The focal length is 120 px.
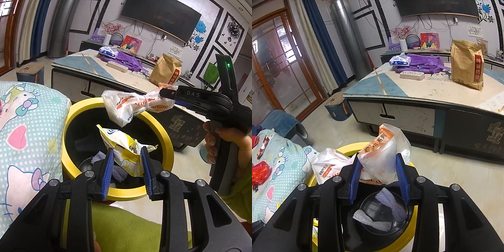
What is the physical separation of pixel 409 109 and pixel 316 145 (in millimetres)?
1035

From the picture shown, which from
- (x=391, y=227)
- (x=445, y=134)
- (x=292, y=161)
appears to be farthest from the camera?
(x=445, y=134)

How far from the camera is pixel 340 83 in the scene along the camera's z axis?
2.019 meters

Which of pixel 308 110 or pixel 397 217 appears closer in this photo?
pixel 397 217

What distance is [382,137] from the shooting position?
0.114 meters

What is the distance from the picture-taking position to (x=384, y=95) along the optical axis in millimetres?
612

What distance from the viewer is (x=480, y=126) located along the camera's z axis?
394 millimetres

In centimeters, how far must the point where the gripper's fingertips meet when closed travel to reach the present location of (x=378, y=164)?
3.0

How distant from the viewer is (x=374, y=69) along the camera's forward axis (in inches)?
90.75

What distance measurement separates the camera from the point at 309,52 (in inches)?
58.14

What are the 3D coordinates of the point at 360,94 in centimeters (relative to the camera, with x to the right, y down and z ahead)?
(-10.6, -19.6, 70.8)

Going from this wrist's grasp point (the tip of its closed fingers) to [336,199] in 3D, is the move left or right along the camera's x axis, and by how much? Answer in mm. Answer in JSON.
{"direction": "left", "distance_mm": 26}

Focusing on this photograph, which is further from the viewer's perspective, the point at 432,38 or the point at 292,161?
the point at 432,38

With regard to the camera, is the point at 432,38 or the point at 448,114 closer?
the point at 448,114

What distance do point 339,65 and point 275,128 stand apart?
1613 mm

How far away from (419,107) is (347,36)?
200.1cm

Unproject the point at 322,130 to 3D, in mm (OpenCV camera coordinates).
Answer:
(-671, 54, 1331)

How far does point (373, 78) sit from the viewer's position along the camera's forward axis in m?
0.860

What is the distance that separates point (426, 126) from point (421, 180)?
1.950ft

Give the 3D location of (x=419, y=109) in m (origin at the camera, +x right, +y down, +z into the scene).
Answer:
(0.200, -0.079, 0.557)

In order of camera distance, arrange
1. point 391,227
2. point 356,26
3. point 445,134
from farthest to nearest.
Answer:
point 356,26, point 445,134, point 391,227

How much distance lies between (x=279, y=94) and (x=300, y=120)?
604 millimetres

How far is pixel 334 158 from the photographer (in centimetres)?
15.1

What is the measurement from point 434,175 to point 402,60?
2.679 feet

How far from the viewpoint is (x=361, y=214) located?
32.5cm

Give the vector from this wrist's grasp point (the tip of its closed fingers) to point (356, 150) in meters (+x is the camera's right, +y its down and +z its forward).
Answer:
(-0.052, 0.021, 0.150)

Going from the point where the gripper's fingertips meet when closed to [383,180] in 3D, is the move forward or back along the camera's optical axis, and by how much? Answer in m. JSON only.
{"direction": "back", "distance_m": 0.019}
